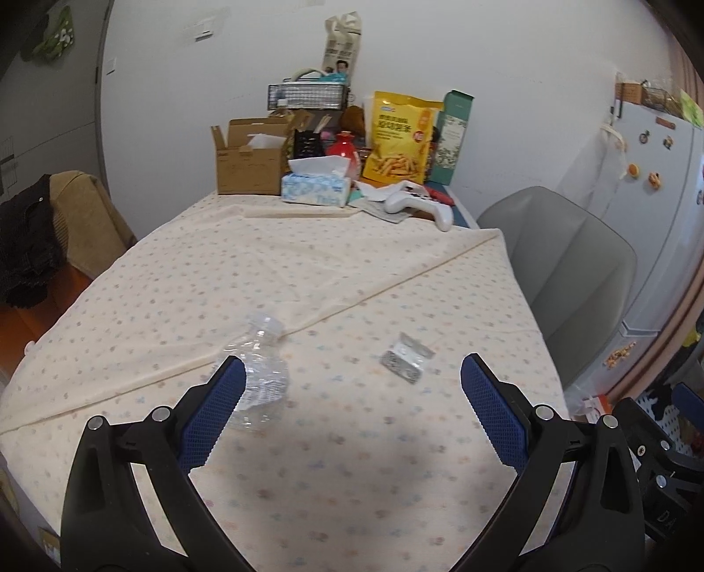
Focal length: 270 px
Q1. Give the 3D distance separating the white game controller at <401, 199> and the yellow snack bag at <401, 120>. Measure in inches. Write numbers in words.
A1. twelve inches

Q2. is the small silver blister pack at <409, 356> thinner than 0.9 inches across
(yes/no)
A2. no

Q3. Depth to the yellow snack bag at <401, 120>, please. Measure in inches. Write numbers in words.
A3. twenty-seven inches

Q4. Which one is closer to the lens, the blue-and-white tissue box at <311, 189> or the small silver blister pack at <409, 356>, in this image?
A4. the small silver blister pack

Q5. I want to know how far the white game controller at <401, 199> is from the camera. Measure in inches. Write numbers in words.
A5. twenty-two inches

